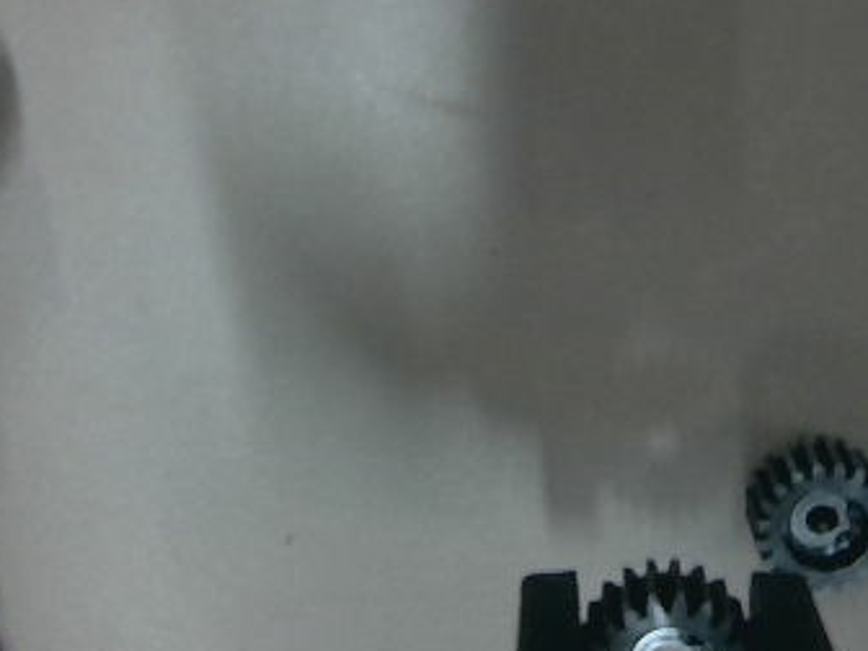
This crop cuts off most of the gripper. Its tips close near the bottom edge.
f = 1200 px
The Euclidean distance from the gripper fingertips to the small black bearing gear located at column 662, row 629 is 0.7 in.
